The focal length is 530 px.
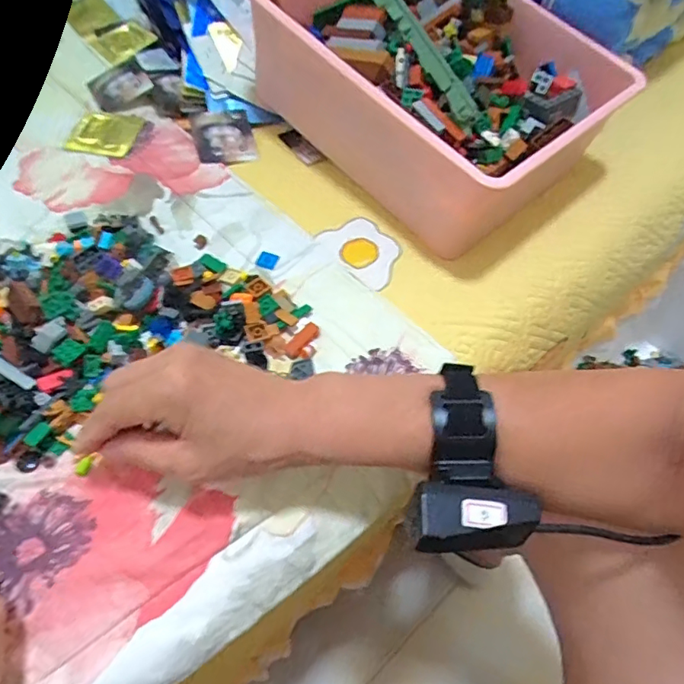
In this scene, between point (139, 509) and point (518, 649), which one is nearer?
point (139, 509)

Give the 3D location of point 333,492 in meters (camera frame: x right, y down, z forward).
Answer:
(-0.006, 0.103, 0.366)

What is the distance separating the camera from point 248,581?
327 mm

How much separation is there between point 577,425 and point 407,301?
18.4 cm

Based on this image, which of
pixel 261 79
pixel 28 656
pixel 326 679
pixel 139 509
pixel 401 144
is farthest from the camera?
pixel 326 679

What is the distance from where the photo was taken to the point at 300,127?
531 millimetres

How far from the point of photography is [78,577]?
1.006 feet

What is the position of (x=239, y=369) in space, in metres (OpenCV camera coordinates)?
(-0.059, 0.016, 0.305)

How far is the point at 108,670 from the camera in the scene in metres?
0.29

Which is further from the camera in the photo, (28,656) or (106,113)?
(106,113)

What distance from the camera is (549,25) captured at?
0.52 metres

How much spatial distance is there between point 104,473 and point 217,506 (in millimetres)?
80

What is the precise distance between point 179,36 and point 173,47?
0.135 feet

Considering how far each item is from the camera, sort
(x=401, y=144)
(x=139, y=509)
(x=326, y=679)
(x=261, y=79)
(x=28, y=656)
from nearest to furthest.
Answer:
(x=28, y=656) < (x=139, y=509) < (x=401, y=144) < (x=261, y=79) < (x=326, y=679)

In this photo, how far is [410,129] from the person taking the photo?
1.352 feet

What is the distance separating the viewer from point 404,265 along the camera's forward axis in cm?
46.8

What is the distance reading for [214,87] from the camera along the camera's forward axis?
548 millimetres

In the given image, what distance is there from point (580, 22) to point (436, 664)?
30.55 inches

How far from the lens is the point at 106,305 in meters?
0.40

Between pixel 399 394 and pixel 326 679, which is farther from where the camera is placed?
pixel 326 679

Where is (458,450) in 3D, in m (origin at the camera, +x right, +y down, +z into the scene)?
(0.067, 0.062, 0.304)

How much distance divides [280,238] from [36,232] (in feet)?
0.69

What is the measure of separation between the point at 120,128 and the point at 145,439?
1.242 ft
